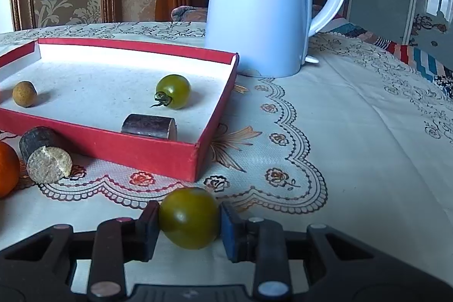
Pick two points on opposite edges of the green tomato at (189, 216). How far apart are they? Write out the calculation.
True size ≈ 3.0 cm
Edges: (189, 187), (189, 249)
Size in the image = 249 - 187 = 62 px
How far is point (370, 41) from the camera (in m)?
1.656
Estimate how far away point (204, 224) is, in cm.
12.5
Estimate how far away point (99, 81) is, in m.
0.328
